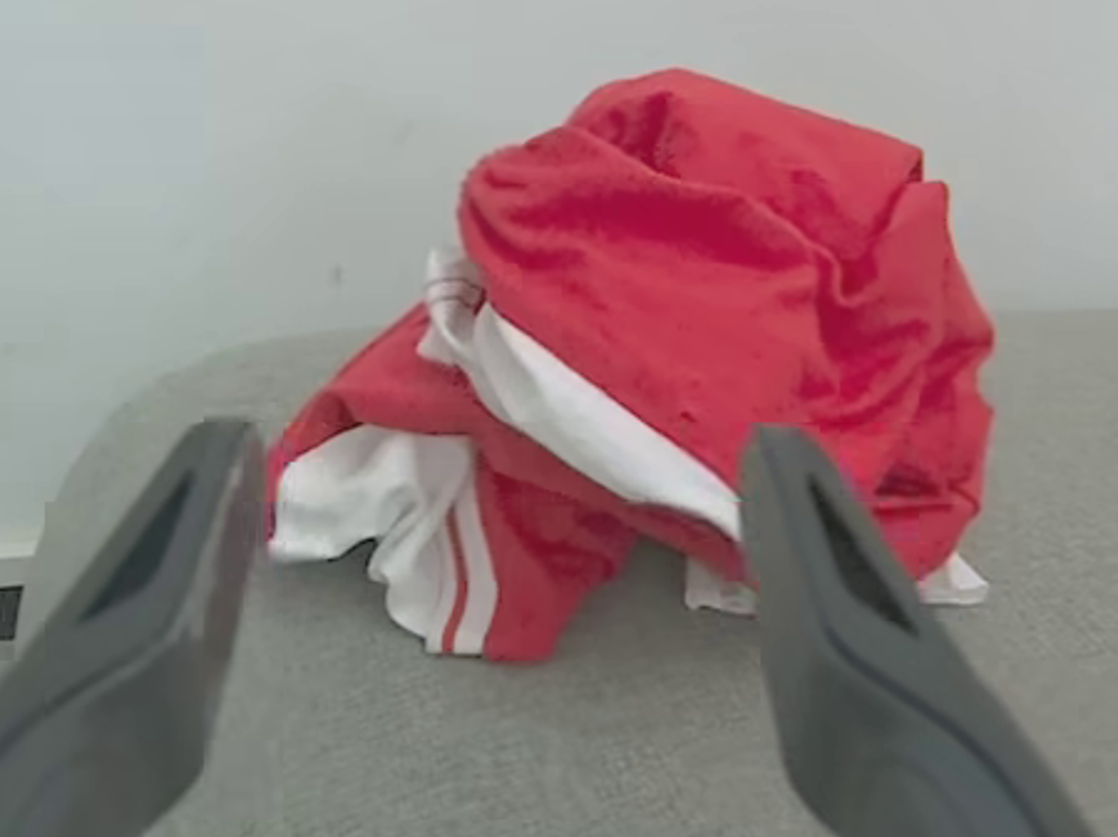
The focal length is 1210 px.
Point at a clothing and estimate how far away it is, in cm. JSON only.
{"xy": [696, 334], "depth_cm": 26.2}
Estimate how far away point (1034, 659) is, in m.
0.313
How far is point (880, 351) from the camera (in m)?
0.290
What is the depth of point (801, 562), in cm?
8.9
